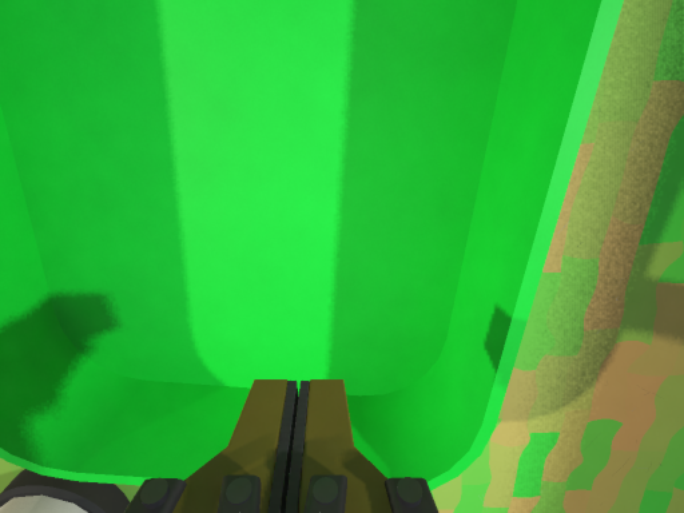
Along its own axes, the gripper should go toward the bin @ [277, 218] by 21 millimeters left and 9 millimeters up.
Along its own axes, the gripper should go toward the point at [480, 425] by 69 millimeters right and 55 millimeters down.
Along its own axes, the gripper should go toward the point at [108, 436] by 108 millimeters left and 90 millimeters down.
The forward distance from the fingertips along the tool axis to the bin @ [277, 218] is 107 millimeters.
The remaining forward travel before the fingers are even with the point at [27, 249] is 103 millimeters.
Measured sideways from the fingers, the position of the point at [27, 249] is 150 millimeters left.
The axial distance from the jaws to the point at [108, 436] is 57 millimeters.
